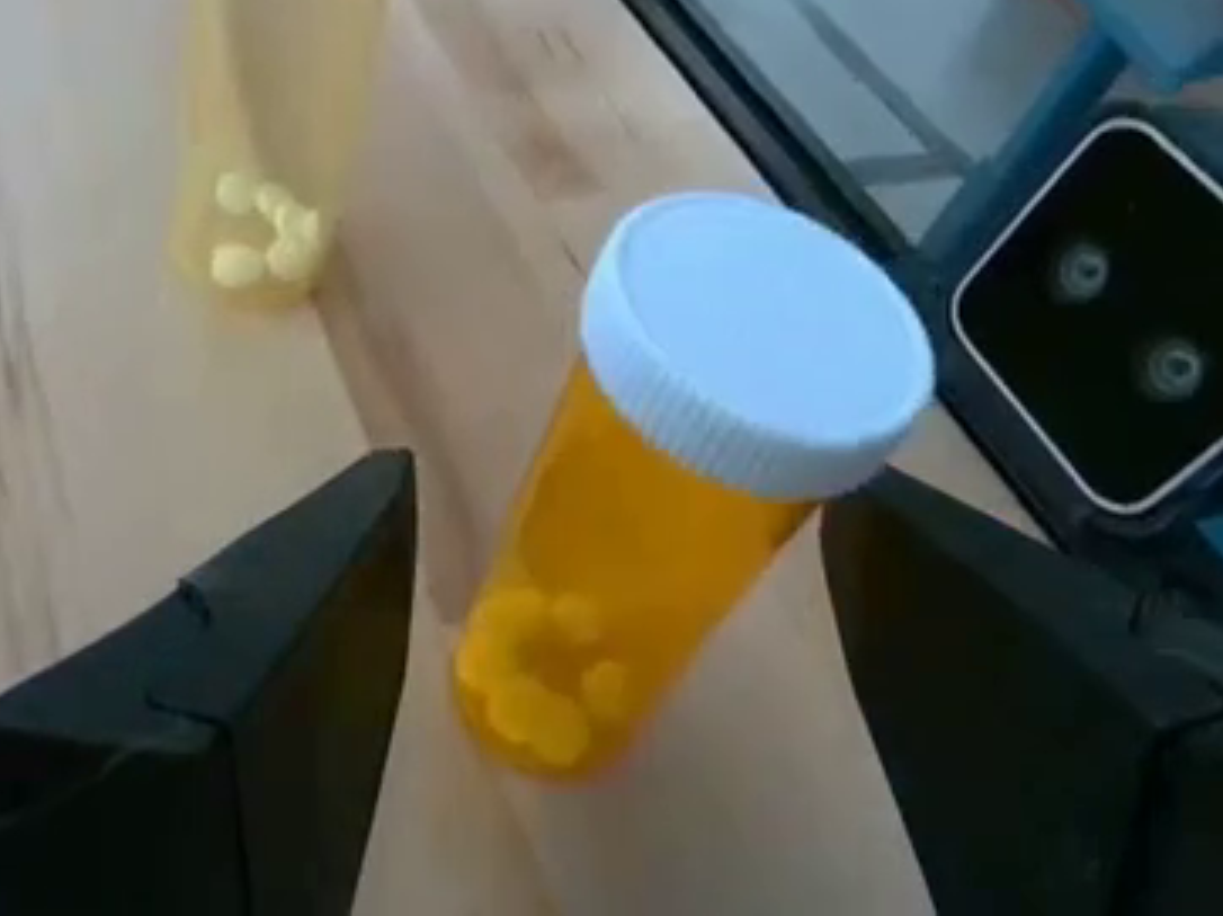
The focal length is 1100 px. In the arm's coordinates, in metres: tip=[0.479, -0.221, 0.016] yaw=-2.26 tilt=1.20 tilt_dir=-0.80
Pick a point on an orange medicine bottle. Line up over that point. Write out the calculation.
Orange medicine bottle: at (748, 387)
Going straight down, the gripper lands at: (642, 507)
Offset right in the image ≈ -0.005 m, after correcting for the viewing angle (in raw pixels, the point is right of the landing spot)
Offset up in the image ≈ -0.018 m, after correcting for the viewing angle (in raw pixels, the point is above the landing spot)
Image right, in the arm's axes = (cos(yaw), sin(yaw)) = (cos(-2.26), sin(-2.26)) = (-0.636, -0.772)
Image up, in the arm's axes = (-sin(yaw), cos(yaw)) = (0.772, -0.636)
Move = offset right × image right + offset up × image up = -0.005 × (-0.636, -0.772) + (-0.018) × (0.772, -0.636) = (-0.011, 0.015) m
Goal = tip + move = (0.479, -0.221) + (-0.011, 0.015) = (0.468, -0.206) m
Distance to move = √((-0.011)² + 0.015²) = 0.019 m
Lined up before moving (within 0.02 m)? 0.019 < 0.02, so yes
